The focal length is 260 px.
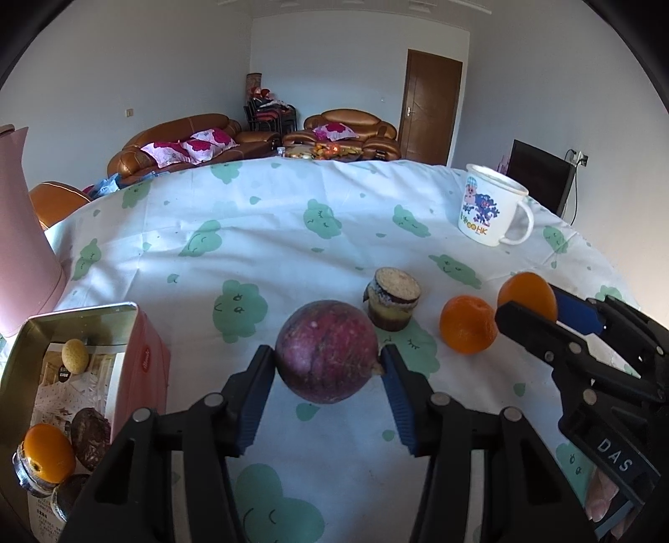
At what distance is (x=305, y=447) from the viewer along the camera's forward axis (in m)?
0.12

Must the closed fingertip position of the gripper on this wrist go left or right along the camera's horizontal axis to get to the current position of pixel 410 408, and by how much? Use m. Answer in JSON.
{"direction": "right", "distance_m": 0.027}

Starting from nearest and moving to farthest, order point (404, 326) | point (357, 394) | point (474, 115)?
point (357, 394) < point (404, 326) < point (474, 115)

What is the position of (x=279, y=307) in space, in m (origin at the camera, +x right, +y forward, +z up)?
(-0.037, 0.196, -0.017)

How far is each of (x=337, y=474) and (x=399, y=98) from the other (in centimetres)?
437.3

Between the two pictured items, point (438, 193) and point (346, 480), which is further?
point (438, 193)

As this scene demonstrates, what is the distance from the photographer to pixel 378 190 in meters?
0.33

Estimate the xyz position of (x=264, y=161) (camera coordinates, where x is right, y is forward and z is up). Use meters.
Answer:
(-0.085, 0.310, 0.169)

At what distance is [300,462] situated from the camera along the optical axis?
4.35 inches

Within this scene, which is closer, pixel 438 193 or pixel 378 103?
pixel 438 193

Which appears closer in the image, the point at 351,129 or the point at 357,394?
the point at 357,394

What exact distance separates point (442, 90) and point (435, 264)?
4.34 meters

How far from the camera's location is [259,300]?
0.652 feet

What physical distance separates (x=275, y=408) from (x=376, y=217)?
269mm

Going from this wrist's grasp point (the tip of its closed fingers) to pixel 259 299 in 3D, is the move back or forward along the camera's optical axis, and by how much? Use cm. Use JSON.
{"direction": "forward", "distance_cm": 6.9}

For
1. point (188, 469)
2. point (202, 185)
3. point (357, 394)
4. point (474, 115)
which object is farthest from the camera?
point (474, 115)

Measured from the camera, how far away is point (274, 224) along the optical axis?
0.954ft

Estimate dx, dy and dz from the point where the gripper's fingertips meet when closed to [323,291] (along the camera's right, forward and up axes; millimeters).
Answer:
(-3, 82, 30)

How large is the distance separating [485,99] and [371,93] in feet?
5.78

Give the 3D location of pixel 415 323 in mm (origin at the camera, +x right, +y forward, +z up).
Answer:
(70, 192, -30)

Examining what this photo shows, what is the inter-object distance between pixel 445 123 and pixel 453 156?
587 millimetres

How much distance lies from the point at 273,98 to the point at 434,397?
4642 mm

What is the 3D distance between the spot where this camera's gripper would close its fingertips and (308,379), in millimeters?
31

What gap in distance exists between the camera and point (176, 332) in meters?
0.17

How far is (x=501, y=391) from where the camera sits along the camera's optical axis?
0.466 feet

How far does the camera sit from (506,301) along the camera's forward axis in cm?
11.0

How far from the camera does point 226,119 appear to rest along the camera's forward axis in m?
2.74
